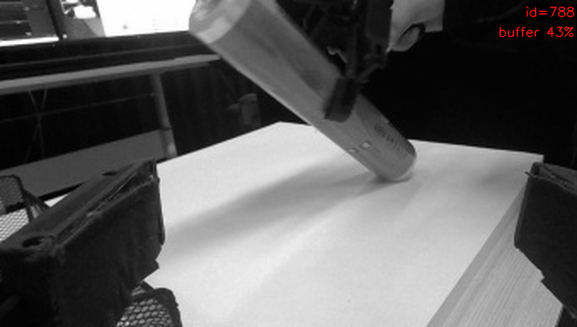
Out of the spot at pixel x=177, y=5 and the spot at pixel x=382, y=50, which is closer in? spot at pixel x=382, y=50
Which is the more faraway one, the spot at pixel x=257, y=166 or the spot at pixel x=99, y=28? spot at pixel x=99, y=28
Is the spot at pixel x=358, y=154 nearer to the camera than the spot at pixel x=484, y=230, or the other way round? spot at pixel x=484, y=230
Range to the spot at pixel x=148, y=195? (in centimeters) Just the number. 8.8
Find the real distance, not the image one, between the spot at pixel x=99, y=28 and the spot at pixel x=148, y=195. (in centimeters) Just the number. 192.8
